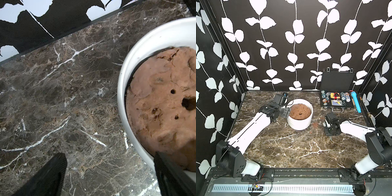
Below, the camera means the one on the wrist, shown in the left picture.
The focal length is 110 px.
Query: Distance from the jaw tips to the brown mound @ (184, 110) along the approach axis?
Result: 7.1 centimetres
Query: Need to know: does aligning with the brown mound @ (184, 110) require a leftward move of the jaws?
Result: nope
